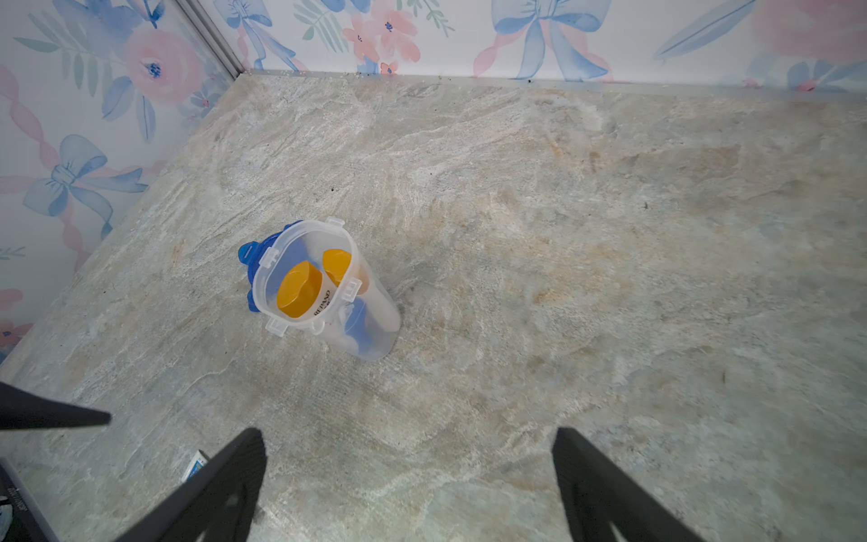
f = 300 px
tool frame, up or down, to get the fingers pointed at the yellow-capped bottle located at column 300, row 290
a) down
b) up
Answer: a) down
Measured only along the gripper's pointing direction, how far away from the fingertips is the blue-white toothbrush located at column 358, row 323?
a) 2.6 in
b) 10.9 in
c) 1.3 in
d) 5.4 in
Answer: d) 5.4 in
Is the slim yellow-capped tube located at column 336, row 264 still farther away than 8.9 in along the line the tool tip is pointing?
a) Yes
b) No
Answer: b) No
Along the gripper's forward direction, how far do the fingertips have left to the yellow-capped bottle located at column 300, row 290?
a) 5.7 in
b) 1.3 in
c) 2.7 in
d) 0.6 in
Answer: a) 5.7 in
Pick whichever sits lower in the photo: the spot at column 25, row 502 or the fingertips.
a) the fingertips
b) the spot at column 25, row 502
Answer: b) the spot at column 25, row 502
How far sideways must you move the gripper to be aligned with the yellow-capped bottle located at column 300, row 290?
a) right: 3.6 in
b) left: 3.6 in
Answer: b) left: 3.6 in
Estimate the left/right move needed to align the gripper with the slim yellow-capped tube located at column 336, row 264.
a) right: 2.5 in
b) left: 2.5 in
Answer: b) left: 2.5 in
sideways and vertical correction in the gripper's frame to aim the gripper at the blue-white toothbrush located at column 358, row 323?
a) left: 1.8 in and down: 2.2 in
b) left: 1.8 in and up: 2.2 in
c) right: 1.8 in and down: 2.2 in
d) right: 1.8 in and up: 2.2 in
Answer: a) left: 1.8 in and down: 2.2 in
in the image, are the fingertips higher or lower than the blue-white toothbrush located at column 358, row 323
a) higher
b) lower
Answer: b) lower
